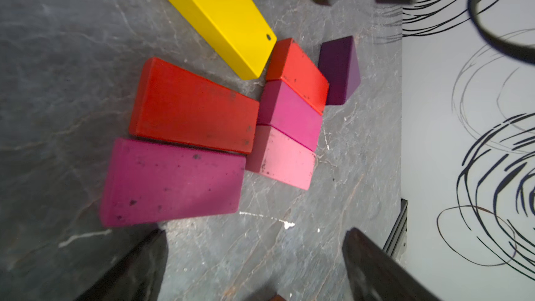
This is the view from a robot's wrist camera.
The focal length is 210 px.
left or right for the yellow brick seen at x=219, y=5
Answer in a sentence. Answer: Horizontally, the yellow brick seen at x=219, y=5 is offset from the gripper to the left.
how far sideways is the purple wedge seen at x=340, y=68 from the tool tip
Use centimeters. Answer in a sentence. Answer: Taken left-right from the claw, the purple wedge seen at x=340, y=68 is located 7.5 centimeters to the right.
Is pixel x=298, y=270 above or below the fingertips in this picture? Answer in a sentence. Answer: In the picture, pixel x=298, y=270 is below the fingertips.
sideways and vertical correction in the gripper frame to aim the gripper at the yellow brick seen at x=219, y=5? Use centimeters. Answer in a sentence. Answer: The sideways and vertical offset from the gripper's axis to the yellow brick seen at x=219, y=5 is 1.6 centimeters to the left and 9.0 centimeters up.
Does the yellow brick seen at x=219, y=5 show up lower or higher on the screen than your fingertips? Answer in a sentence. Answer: In the camera image, the yellow brick seen at x=219, y=5 appears higher than the fingertips.
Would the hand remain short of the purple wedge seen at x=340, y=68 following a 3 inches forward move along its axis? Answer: yep
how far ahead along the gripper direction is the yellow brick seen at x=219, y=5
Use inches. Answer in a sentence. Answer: Counting only the direction the gripper points, the yellow brick seen at x=219, y=5 is ahead of the jaw tips by 1.9 inches.
